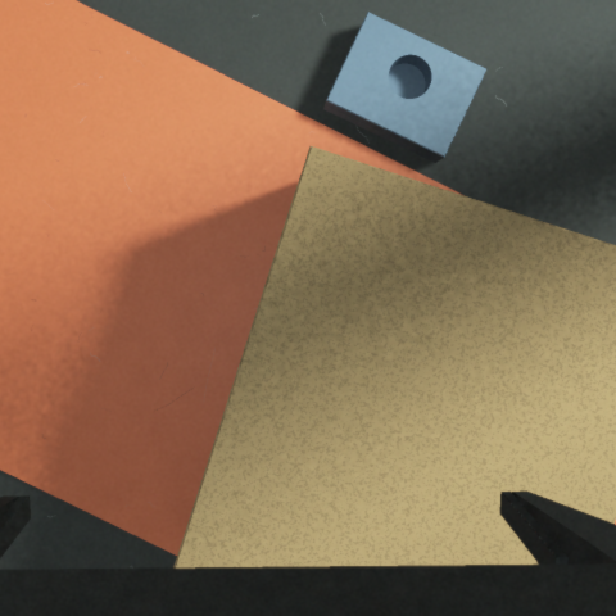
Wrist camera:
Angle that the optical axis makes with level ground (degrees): 86
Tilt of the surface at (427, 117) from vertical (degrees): 90
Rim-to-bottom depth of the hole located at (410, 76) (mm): 12
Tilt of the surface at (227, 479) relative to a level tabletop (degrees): 0
